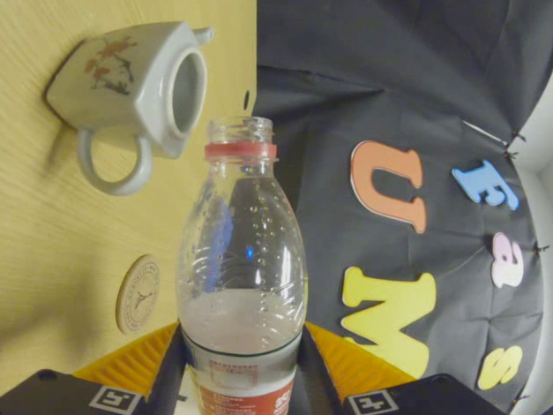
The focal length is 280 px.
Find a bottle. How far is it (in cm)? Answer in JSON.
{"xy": [239, 277], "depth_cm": 10.0}
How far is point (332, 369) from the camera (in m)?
0.087
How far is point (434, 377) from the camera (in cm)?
6.1
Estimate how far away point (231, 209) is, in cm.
10.4
